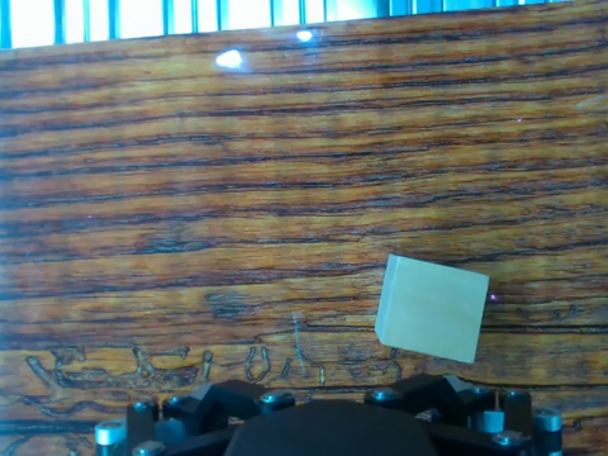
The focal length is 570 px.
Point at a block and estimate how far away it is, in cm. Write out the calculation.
Pixel: (432, 308)
Opposite edges: (422, 352), (440, 265)
Apparent span = sqrt((440 - 422)^2 + (352 - 265)^2) = 89 px
Actual span ≈ 5.7 cm
Distance = focal length * actual span / apparent span = 570 * 5.7 / 89 = 36.5 cm
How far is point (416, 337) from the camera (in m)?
0.37
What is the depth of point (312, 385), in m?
0.42
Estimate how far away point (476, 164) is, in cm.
42.7
